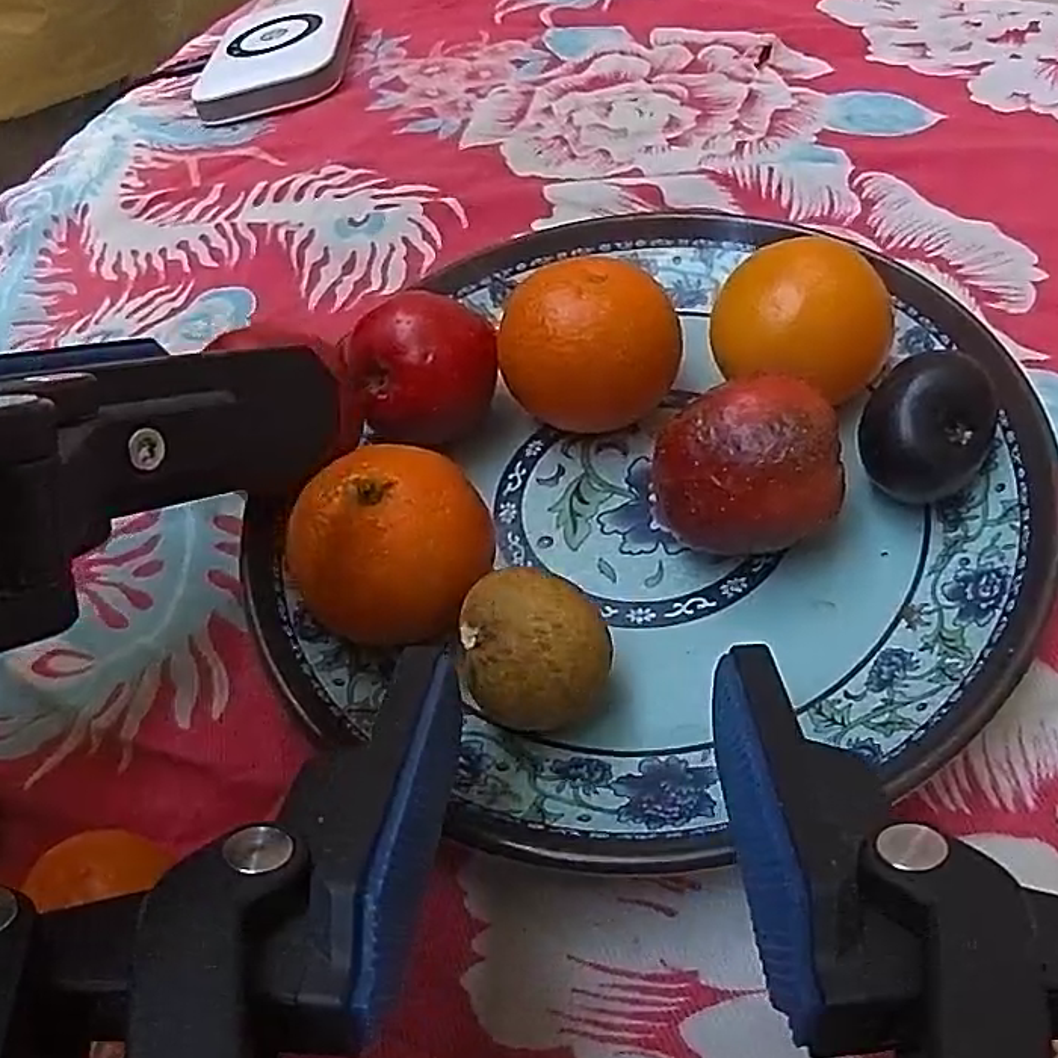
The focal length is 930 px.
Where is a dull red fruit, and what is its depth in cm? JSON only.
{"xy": [750, 461], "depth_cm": 14.3}
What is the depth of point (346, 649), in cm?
15.1
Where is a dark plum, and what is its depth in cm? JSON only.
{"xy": [927, 423], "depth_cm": 15.0}
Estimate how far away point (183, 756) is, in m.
0.145
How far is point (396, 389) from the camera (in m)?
0.169
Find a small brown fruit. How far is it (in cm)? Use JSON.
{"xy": [538, 647], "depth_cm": 13.1}
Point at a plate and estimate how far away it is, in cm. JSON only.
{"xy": [954, 674], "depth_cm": 13.2}
